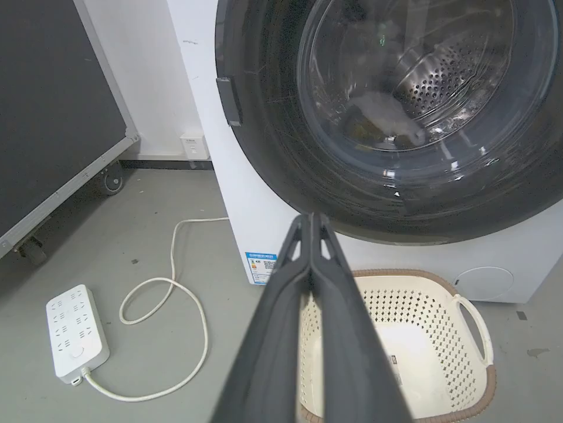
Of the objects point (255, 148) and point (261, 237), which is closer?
point (255, 148)

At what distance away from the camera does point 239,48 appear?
33.9 cm

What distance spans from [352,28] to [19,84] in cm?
85.5

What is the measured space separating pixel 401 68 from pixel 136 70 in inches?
38.46

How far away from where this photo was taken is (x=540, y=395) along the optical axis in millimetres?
447

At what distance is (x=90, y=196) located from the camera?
1.199 metres

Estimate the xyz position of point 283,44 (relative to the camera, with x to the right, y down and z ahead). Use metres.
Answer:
(0.002, -0.204, 0.344)

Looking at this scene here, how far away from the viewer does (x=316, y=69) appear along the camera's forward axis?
378 mm

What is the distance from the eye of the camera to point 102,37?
0.973 m

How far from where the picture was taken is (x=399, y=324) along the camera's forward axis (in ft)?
1.886

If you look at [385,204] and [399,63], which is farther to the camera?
[385,204]

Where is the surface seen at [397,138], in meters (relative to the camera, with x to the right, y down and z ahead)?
(0.180, -0.113, 0.427)

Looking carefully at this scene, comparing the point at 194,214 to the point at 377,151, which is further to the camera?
the point at 194,214

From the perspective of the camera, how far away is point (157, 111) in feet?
3.640

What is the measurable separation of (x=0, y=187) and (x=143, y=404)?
61.4cm

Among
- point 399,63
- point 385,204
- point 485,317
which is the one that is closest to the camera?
point 399,63

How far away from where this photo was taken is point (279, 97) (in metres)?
0.381

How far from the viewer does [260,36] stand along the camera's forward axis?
332mm

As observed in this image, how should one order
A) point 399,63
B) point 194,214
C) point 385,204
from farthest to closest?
point 194,214
point 385,204
point 399,63

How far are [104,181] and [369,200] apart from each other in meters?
1.055

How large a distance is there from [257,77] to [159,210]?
808mm

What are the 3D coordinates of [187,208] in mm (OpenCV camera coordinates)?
(-323, -11, 1035)

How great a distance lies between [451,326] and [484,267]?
0.134 meters
